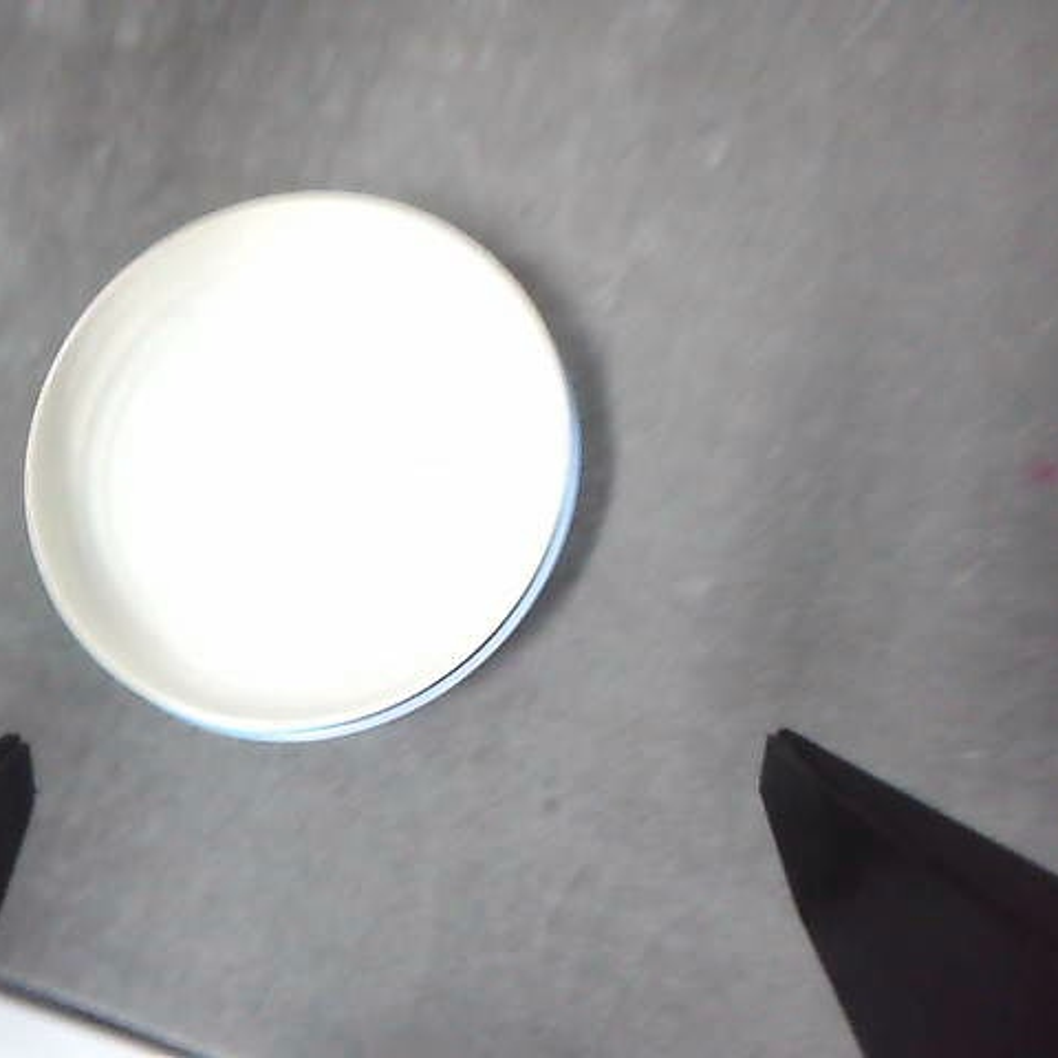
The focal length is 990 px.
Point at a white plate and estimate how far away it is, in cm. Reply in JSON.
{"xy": [296, 461], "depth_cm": 39.2}
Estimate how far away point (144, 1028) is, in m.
0.346
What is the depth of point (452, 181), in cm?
41.3
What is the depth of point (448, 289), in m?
0.382
